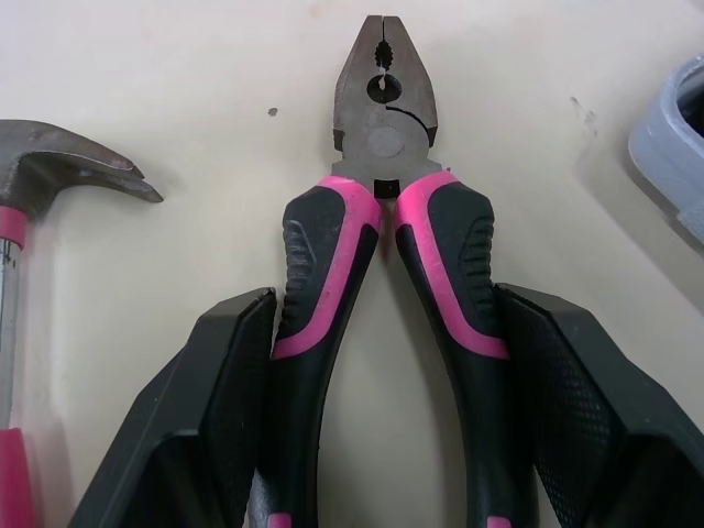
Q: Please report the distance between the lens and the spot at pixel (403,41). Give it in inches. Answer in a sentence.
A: The depth at the spot at pixel (403,41) is 4.8 in.
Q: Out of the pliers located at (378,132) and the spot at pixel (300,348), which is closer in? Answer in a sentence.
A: When the pliers located at (378,132) and the spot at pixel (300,348) are compared by distance to the camera, the closer is the spot at pixel (300,348).
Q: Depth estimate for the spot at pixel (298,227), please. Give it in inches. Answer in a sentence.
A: The spot at pixel (298,227) is at a depth of 3.7 in.
